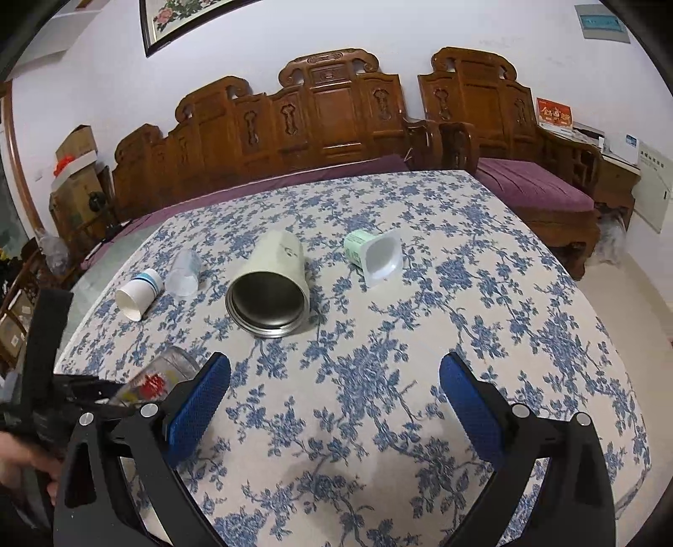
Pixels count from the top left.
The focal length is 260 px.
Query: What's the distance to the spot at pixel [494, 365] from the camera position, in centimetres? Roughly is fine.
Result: 21
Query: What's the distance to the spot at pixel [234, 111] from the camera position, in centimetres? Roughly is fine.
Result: 114
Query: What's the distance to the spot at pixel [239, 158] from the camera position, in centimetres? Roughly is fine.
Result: 127
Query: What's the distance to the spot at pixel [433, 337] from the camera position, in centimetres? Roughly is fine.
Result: 25
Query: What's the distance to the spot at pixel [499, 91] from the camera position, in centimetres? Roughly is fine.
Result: 89
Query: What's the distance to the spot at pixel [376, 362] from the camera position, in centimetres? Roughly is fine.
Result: 25
